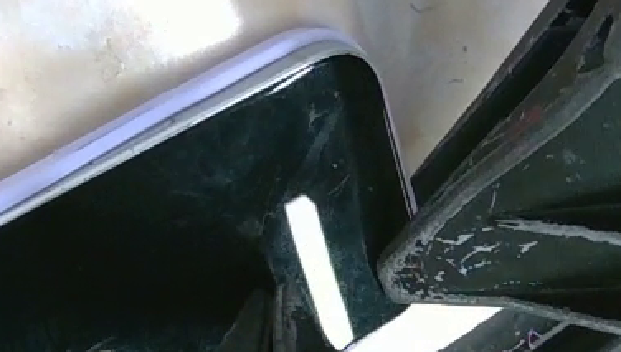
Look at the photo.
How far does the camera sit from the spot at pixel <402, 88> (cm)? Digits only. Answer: 17.1
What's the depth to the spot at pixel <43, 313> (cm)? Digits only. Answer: 12.9
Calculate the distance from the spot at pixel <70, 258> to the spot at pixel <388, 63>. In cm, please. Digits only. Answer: 8.4
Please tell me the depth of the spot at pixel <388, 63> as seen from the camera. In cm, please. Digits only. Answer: 16.8
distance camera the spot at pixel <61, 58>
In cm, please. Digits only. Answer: 13.2
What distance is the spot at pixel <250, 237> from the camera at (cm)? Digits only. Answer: 14.6
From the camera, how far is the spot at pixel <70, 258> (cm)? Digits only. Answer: 12.8
